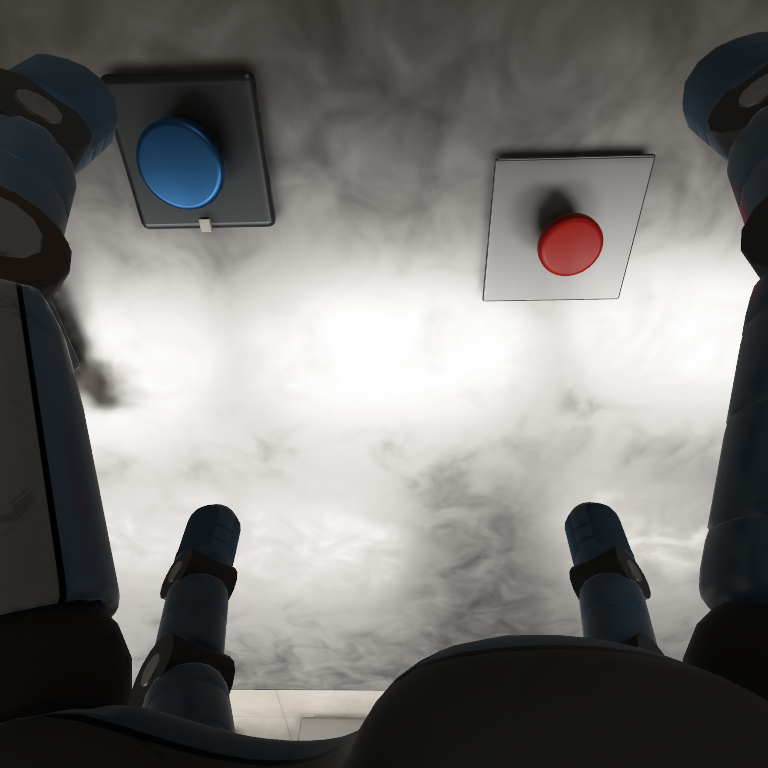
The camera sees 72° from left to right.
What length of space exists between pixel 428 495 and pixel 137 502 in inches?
12.64

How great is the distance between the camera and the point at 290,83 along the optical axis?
338 mm

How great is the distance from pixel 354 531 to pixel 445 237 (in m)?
0.356

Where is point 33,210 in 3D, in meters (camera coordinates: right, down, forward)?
(-0.055, -0.027, 0.081)

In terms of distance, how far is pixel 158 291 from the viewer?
427 mm

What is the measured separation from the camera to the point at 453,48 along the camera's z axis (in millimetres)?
325

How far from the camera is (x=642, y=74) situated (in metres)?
0.332

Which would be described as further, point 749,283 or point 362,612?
point 362,612

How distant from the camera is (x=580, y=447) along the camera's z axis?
1.700ft

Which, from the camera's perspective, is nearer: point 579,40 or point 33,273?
point 33,273

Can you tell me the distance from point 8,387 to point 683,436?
1.838 feet

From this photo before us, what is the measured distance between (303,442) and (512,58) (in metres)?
0.363

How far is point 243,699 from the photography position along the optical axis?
108.39 inches

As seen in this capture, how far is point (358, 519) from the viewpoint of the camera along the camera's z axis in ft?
1.928

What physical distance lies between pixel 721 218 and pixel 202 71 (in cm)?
37.4

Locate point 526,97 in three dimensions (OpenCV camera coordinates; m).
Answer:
(0.093, -0.187, 0.340)

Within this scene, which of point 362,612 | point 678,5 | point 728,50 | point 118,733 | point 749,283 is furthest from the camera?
point 362,612

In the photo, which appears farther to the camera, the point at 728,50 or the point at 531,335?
the point at 531,335

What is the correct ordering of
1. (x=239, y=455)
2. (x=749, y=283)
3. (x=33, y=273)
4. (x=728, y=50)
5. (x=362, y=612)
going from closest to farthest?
(x=33, y=273), (x=728, y=50), (x=749, y=283), (x=239, y=455), (x=362, y=612)

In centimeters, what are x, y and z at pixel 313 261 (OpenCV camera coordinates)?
(-5.5, -9.6, 40.9)

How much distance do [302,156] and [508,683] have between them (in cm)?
38.2

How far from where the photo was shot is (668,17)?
12.37 inches

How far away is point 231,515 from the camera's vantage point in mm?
215
